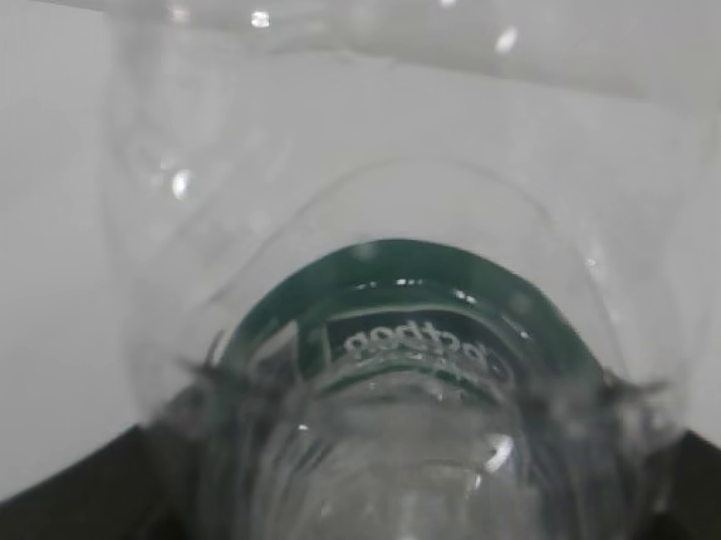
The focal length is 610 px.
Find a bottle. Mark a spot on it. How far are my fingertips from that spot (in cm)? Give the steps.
Where the fingertips would meet: at (399, 345), depth: about 12.1 cm
Bottle: at (411, 168), depth: about 30.8 cm
Forward = object depth - fingertip depth = 30.8 - 12.1 = 18.7 cm
Right of the fingertips: about 0.4 cm
Down from the fingertips: about -4.9 cm
Straight-line distance = sqrt(forward^2 + right^2 + down^2) = sqrt(18.7^2 + 0.4^2 + (-4.9)^2) = 19.3 cm
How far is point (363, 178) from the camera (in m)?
0.30
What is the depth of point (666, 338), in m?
0.21
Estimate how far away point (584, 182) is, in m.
0.30
